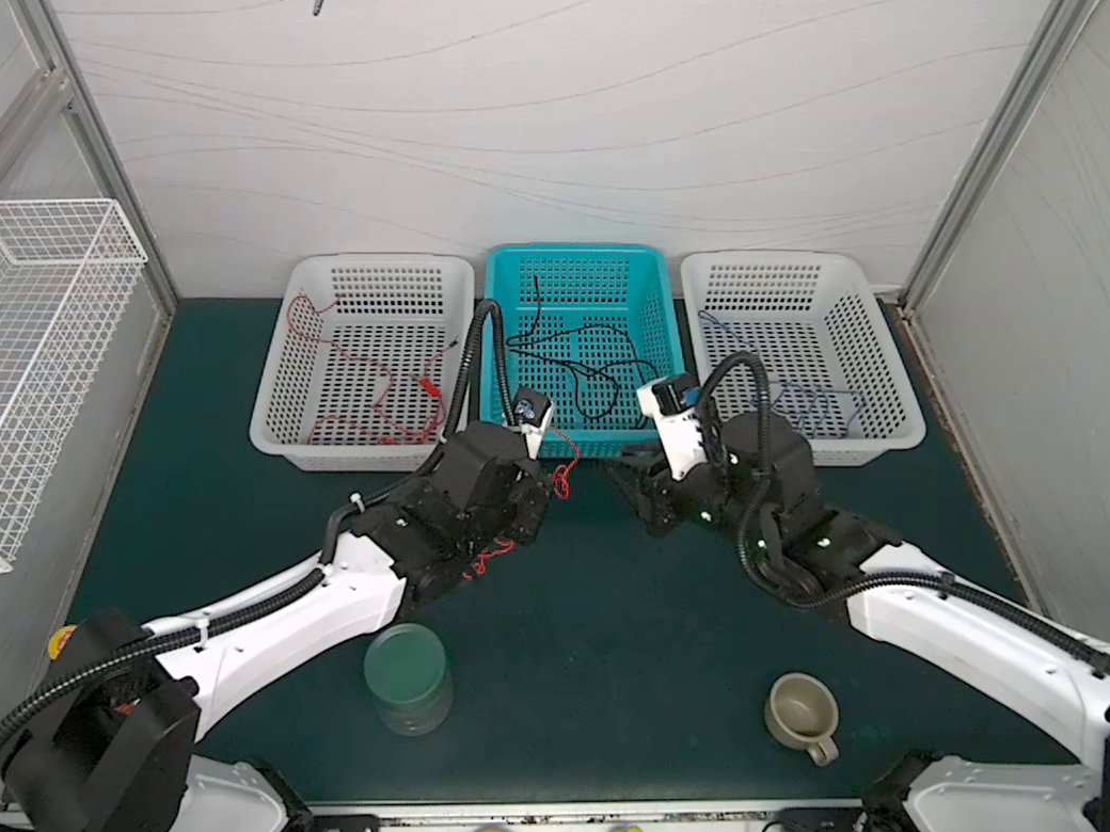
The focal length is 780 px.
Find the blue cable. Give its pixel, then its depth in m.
(853, 427), 1.075 m
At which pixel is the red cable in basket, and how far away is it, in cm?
(432, 389), 111.8 cm
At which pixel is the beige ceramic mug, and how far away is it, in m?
(803, 708), 0.842 m
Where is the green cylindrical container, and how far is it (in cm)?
(407, 677), 75.8 cm
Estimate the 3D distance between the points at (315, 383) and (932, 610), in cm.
83.1
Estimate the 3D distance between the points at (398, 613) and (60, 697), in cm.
23.2
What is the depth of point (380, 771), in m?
0.83
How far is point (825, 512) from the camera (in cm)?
65.2
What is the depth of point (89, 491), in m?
1.04
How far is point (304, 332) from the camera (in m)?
1.13
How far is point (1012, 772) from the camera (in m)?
0.58
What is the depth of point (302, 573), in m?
0.53
